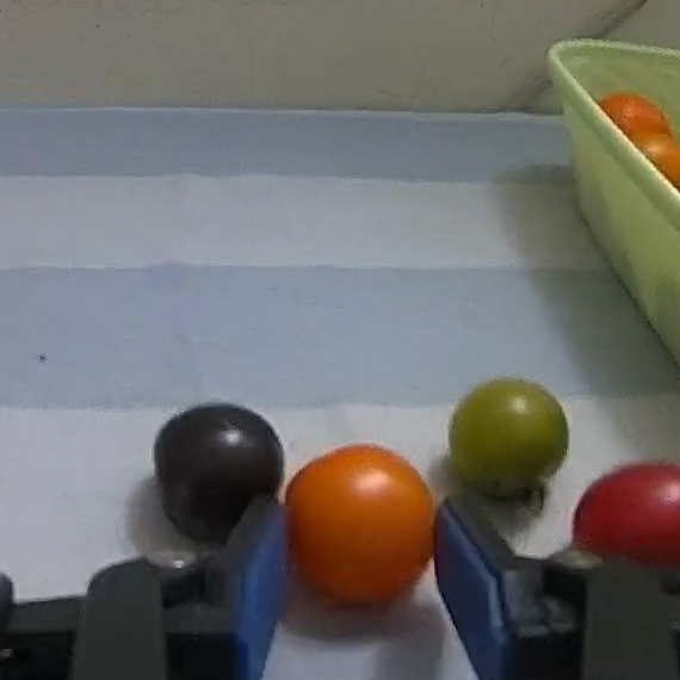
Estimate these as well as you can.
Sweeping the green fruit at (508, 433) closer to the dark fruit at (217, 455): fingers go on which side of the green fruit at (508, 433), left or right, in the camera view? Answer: right
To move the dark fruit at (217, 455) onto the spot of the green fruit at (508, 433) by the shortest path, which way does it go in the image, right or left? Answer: right
